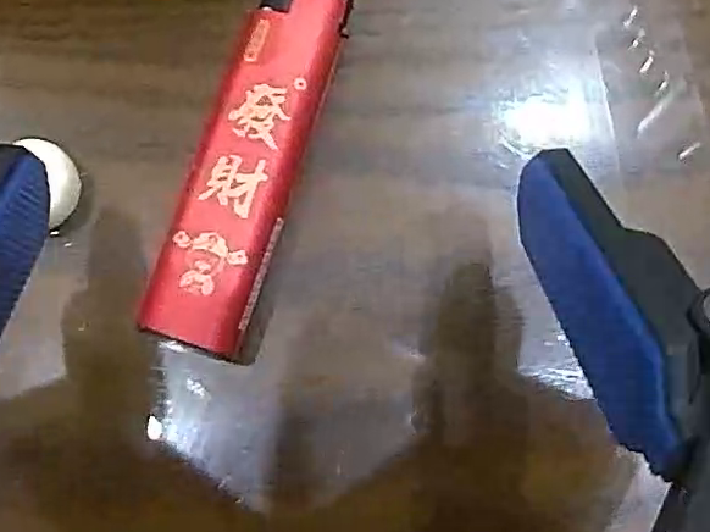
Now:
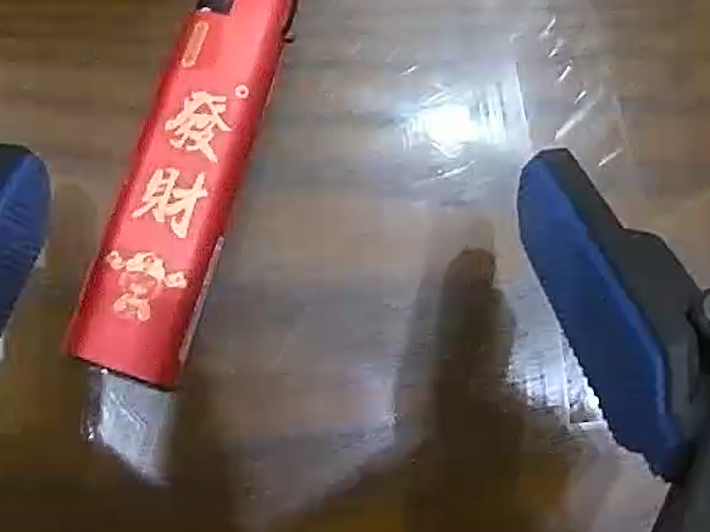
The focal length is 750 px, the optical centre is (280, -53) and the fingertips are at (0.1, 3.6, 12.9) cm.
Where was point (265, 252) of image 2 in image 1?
[328, 232]
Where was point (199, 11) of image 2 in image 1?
[261, 10]
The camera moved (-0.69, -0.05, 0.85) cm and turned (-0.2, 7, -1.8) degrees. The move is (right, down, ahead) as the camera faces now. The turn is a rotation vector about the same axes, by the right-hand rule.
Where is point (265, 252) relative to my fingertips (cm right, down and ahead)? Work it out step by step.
Match in image 1: (328, 232)
Lens distortion: noticeable, but triangulation still works here
With the camera's turn undone = (328, 232) rotated by (0.2, -7, 1.8) degrees = (227, 229)
Shift in x = 227 - 265 = -38 px
Pixels from centre = 227 - 280 = -53 px
Depth = (focal length * move right - pixels from centre * move ahead) / shift = (750 * (-0.69) - (-53) * 0.85) / (-38) = (-517.5 - (-45.05)) / (-38) = -472.45 / (-38) = 12.4 cm
Right of the camera ~ -0.2 cm
Down from the camera ~ 5.3 cm
From the fingertips = (right, down, depth) - fingertips = (-0.2, 5.3, 12.4) - (0.1, 3.6, 12.9) = (-0.3, 1.7, -0.5) cm
Would the fingertips close on that exact spot? maybe
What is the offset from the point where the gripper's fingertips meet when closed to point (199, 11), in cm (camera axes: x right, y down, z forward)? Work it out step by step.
Match in image 1: (261, 10)
Lens distortion: small
With the camera's turn undone = (261, 10) rotated by (0.2, -7, 1.8) degrees = (167, 6)
Shift in x = 167 - 199 = -32 px
Pixels from centre = 167 - 280 = -113 px
Depth = (focal length * move right - pixels from centre * move ahead) / shift = (750 * (-0.69) - (-113) * 0.85) / (-32) = (-517.5 - (-96.05)) / (-32) = -421.45 / (-32) = 13.2 cm
Right of the camera = (x - centre x) * depth / focal length = (199 - 280) * 13.2 / 750 = -1.4 cm
Down from the camera = (y - centre y) * depth / focal length = (11 - (-53)) * 13.2 / 750 = 1.1 cm
From the fingertips = (right, down, depth) - fingertips = (-1.4, 1.1, 13.2) - (0.1, 3.6, 12.9) = (-1.5, -2.5, 0.3) cm
Would the fingertips close on that exact spot? no
